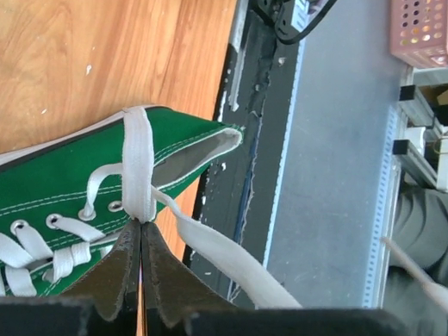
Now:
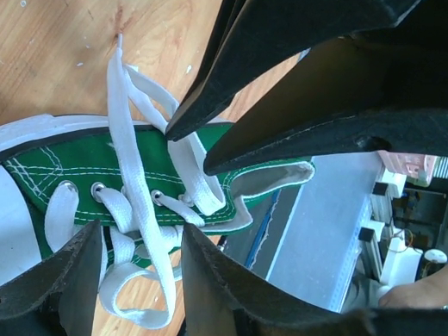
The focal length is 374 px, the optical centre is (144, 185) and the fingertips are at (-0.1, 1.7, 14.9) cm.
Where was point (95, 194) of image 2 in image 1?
out of view
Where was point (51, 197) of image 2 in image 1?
out of view
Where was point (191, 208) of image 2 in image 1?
[89, 222]
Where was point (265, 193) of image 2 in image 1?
[192, 172]
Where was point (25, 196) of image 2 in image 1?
out of view
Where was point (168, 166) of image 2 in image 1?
[68, 184]
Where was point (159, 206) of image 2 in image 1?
[55, 230]
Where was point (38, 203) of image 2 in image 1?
out of view
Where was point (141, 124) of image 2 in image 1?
[32, 151]
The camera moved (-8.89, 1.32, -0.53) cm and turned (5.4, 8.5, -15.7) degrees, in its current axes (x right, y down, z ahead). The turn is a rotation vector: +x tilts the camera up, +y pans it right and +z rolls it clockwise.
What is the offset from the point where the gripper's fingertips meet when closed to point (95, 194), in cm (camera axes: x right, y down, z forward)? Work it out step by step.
In image 1: out of view, so can't triangulate
Depth ≈ 16.7 cm
Right of the camera = (x - centre x) * depth / focal length = (95 - 144) * 16.7 / 374 = -2.2 cm
Down from the camera = (y - centre y) * depth / focal length = (194 - 185) * 16.7 / 374 = 0.4 cm
Offset = (right, down, depth) - fingertips = (-2.2, 0.4, 16.7) - (-0.1, 1.7, 14.9) = (-2.1, -1.3, 1.8) cm
Would closing now pinch that exact spot? no
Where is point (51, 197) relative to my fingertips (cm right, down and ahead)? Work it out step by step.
In image 1: out of view, so can't triangulate
Depth ≈ 14.9 cm
Right of the camera = (x - centre x) * depth / focal length = (51 - 144) * 14.9 / 374 = -3.7 cm
Down from the camera = (y - centre y) * depth / focal length = (197 - 185) * 14.9 / 374 = 0.5 cm
Offset = (right, down, depth) - fingertips = (-3.7, 0.5, 14.9) - (-0.1, 1.7, 14.9) = (-3.6, -1.2, 0.0) cm
Would closing now pinch that exact spot? maybe
